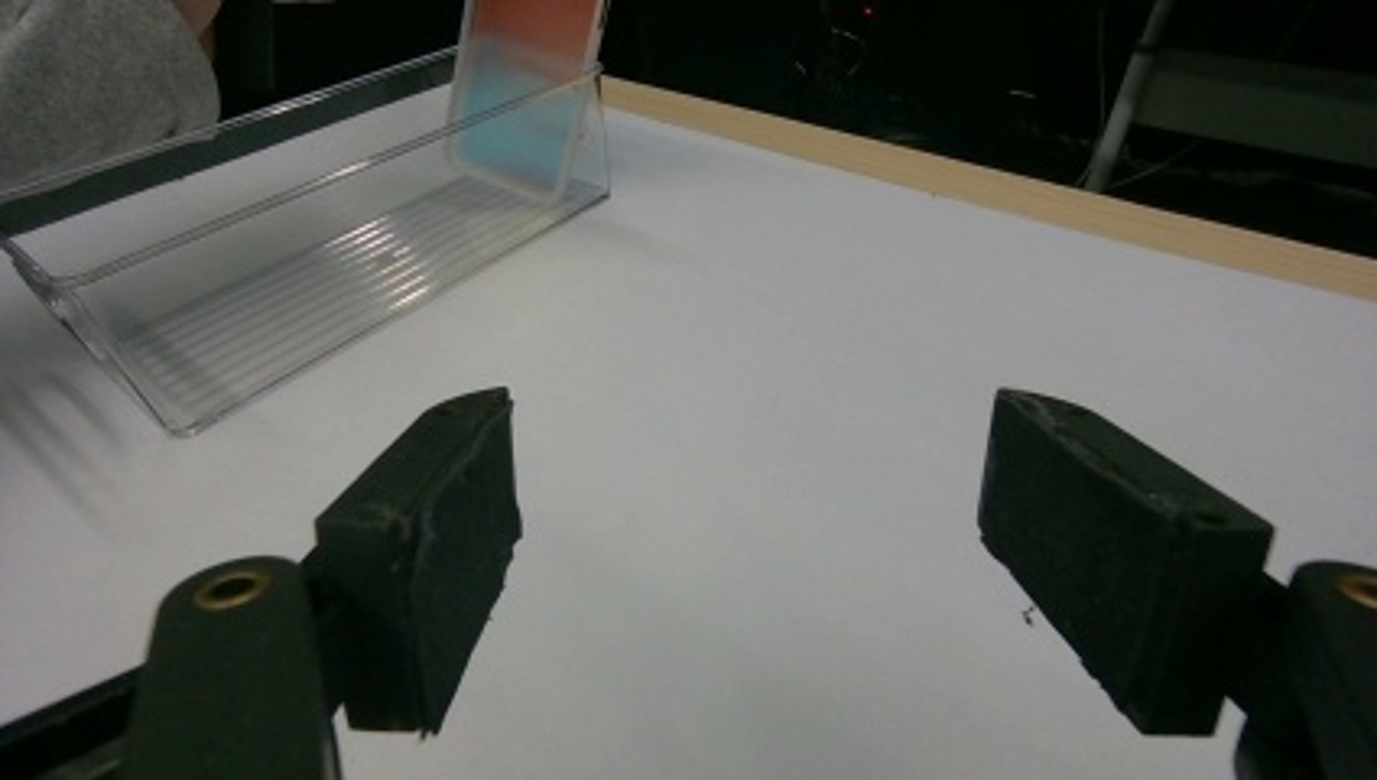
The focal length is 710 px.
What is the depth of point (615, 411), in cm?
27.6
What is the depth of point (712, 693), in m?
0.192
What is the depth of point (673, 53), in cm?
157.0
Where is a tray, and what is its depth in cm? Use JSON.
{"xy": [290, 225], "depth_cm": 39.3}
